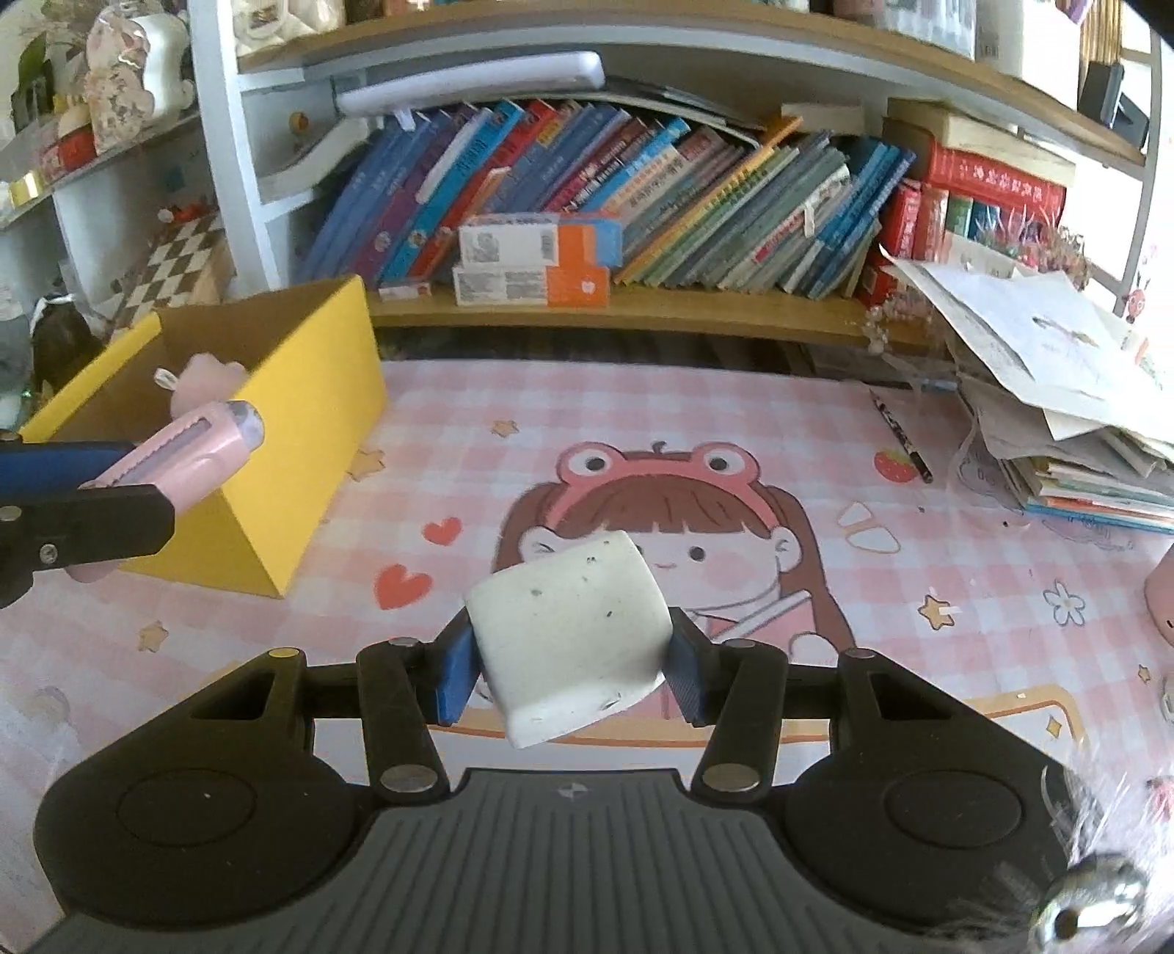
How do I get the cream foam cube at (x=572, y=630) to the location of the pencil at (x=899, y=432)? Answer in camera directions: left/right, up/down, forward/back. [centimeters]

right by 27.0 cm, then up by 7.9 cm, then forward by 26.2 cm

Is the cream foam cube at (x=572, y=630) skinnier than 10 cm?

yes

